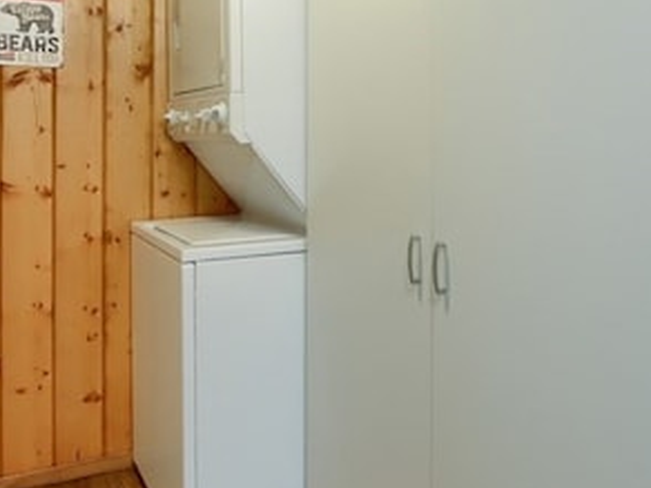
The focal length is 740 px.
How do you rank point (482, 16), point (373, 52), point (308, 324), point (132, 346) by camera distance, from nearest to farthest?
point (482, 16), point (373, 52), point (308, 324), point (132, 346)

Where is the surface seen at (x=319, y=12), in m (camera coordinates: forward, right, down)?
(2.03, -0.02, -0.65)

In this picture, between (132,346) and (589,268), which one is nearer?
(589,268)

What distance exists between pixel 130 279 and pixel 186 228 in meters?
0.39

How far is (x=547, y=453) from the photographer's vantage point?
4.43ft

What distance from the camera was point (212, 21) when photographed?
2.19 metres

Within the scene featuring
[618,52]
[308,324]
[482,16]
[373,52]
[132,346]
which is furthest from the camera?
[132,346]

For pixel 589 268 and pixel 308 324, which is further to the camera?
pixel 308 324

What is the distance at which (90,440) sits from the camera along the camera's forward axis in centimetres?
278

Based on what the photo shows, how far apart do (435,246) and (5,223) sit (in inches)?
64.3

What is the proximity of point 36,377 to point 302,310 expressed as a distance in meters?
1.07

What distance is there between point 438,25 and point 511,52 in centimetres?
24

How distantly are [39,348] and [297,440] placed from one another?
1.02m

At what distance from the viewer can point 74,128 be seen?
2.60 m

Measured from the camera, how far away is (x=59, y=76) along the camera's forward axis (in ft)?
8.40

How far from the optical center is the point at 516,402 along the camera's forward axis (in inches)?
55.9

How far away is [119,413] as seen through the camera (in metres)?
2.81

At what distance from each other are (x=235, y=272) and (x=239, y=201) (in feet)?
2.00

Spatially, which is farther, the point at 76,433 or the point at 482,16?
the point at 76,433

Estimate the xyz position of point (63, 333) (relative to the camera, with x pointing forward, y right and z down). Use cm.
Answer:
(268, -93, 31)

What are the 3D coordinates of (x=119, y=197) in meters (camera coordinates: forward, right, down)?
(2.70, -0.75, -0.18)

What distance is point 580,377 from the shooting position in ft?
4.15

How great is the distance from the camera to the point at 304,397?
7.47 ft
